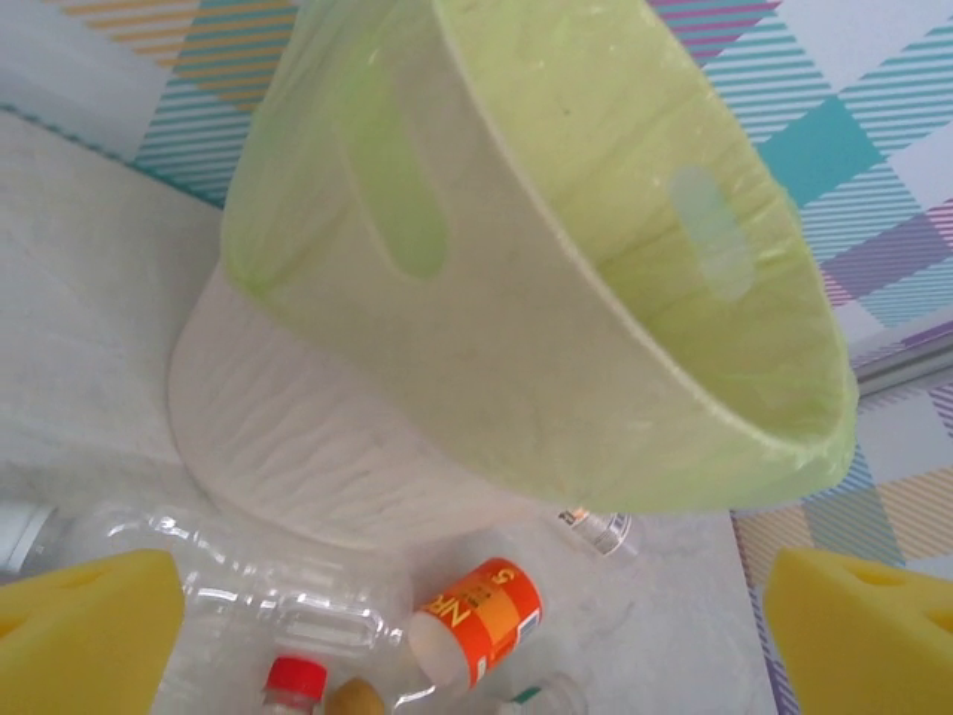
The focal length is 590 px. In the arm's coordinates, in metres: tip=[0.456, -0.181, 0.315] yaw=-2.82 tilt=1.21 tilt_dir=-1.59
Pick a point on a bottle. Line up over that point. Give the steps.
Bottle: at (295, 681)
Where the gripper would land: (61, 712)
Error right in the picture ≈ 0.093 m
Error up in the picture ≈ 0.016 m
Picture right, in the arm's axes = (cos(yaw), sin(yaw)) = (cos(-2.82), sin(-2.82)) = (-0.949, -0.316)
Picture up, in the arm's axes = (-sin(yaw), cos(yaw)) = (0.316, -0.949)
Move = error right · picture right + error up · picture up = 0.093 · (-0.949, -0.316) + 0.016 · (0.316, -0.949) = (-0.083, -0.045) m
Goal = tip + move = (0.456, -0.181) + (-0.083, -0.045) = (0.373, -0.226) m
Length of the move = √((-0.083)² + (-0.045)²) = 0.094 m
Lined up already (within 0.02 m)? 0.094 ≥ 0.02, so no
